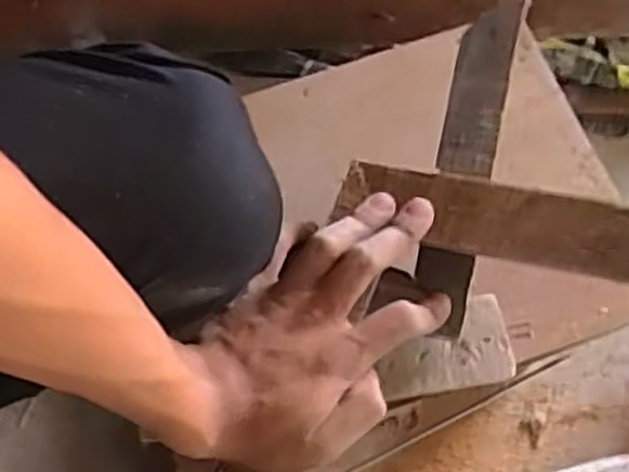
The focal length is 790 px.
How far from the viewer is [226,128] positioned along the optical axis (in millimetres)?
353

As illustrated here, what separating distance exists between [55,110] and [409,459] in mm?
465

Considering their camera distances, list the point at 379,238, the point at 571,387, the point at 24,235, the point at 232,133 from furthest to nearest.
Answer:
the point at 571,387
the point at 379,238
the point at 232,133
the point at 24,235

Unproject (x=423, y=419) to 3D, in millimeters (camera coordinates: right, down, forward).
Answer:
(94, 162, 703)

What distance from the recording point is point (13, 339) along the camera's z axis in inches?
9.57

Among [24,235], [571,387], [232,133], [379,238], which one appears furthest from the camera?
[571,387]

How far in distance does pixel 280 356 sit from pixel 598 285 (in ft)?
0.77

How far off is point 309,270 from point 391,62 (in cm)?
20.2

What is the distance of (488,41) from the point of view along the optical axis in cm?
48.0

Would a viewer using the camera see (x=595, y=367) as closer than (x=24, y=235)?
No

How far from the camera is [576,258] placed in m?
0.42

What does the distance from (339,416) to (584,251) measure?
0.15m

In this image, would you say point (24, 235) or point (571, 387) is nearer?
point (24, 235)

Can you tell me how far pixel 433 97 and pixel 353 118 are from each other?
5.3 centimetres

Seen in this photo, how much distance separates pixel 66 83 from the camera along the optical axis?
1.158 feet

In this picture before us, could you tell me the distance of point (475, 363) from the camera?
0.47m

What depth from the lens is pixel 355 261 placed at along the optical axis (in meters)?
0.41

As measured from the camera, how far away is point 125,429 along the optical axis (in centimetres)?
65.3

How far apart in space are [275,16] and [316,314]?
43.9 cm

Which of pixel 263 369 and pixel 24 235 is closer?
pixel 24 235

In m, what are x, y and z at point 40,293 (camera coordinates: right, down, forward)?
(-0.086, 0.018, 0.238)

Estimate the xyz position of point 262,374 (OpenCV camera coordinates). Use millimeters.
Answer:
(-26, 69, 386)

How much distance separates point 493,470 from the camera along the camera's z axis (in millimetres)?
693
